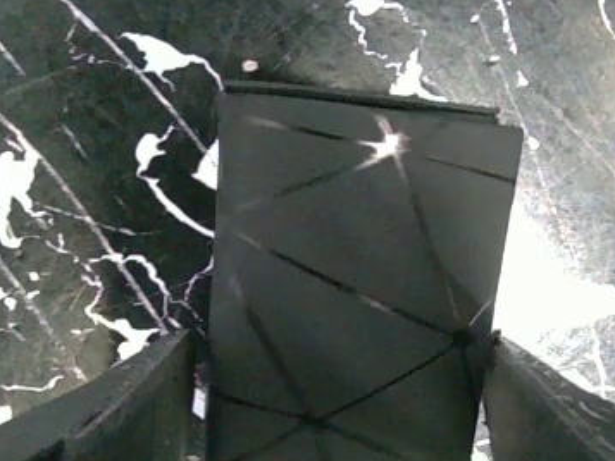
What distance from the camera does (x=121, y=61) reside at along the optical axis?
0.14m

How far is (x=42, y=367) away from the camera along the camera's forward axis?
0.510 ft

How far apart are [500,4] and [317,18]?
0.132 ft

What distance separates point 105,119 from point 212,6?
33 millimetres

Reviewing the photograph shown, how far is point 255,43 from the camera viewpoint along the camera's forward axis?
146 mm

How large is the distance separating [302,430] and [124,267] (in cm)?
5.4

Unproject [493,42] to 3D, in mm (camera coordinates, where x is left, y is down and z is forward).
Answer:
(-41, -42, 149)

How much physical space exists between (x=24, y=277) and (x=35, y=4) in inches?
2.28

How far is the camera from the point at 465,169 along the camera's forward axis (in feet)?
0.42

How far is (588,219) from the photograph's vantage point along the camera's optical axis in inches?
6.20

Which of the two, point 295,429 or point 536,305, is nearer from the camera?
point 295,429

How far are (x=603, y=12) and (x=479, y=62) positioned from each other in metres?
0.03

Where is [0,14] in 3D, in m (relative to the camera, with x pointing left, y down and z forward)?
(0.062, -0.044, 0.142)

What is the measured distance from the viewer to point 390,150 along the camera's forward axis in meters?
0.13

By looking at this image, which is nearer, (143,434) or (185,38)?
(143,434)

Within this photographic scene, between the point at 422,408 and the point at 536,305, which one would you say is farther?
the point at 536,305

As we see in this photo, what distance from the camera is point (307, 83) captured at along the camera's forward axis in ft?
0.48

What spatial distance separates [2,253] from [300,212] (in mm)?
70

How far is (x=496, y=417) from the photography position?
0.455 ft

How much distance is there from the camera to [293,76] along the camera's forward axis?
5.81 inches

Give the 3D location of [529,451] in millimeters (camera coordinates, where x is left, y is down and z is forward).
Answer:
(-39, 39, 113)
